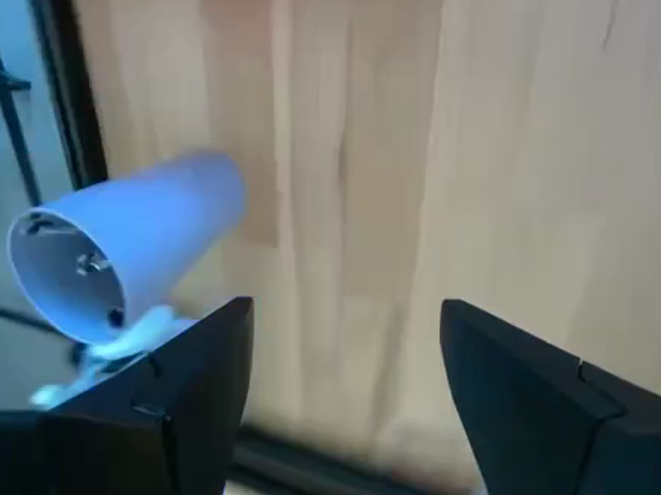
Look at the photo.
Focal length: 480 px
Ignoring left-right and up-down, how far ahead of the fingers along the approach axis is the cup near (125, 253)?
approximately 10.6 cm
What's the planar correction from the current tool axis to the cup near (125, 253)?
left 9.1 cm; down 2.7 cm
